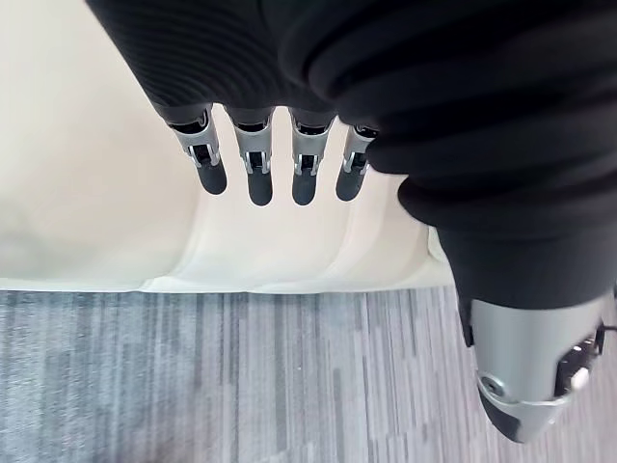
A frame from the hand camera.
Say the depth of point (x=46, y=296).
Answer:
17.5 in
What distance is there between point (x=254, y=393) and point (x=388, y=97)?
Answer:
27.1 in
How far is point (x=320, y=352) from me, looking through this camera?
Answer:
29.8 in
is the camera less than 50 in away from point (x=263, y=350)
True or false?
Answer:
True
Quick one: how much further out is point (x=266, y=320) than point (x=388, y=97)?
Answer:
24.5 in
What is the direct line distance between point (x=46, y=296) and point (x=320, y=352)?
Answer:
22.2 in
What's the depth of point (x=309, y=101) in this frame?
Answer:
3.3 in
